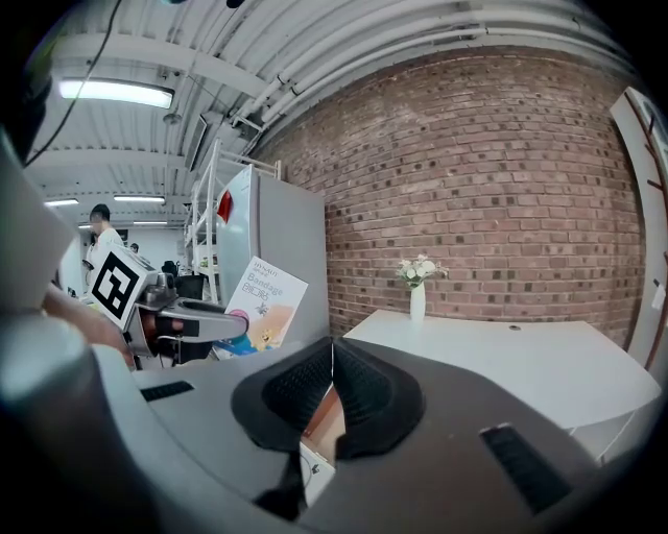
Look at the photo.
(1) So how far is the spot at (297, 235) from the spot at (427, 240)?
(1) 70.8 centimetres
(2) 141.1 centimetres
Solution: (1)
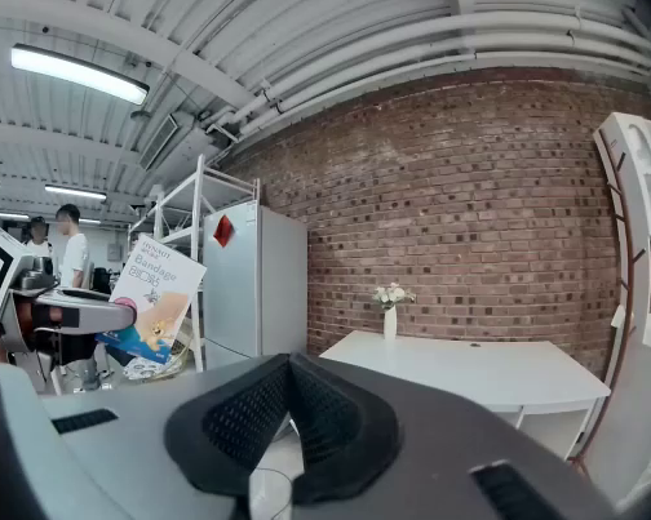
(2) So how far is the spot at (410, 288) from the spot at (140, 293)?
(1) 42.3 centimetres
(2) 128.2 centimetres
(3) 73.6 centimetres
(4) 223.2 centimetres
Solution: (2)
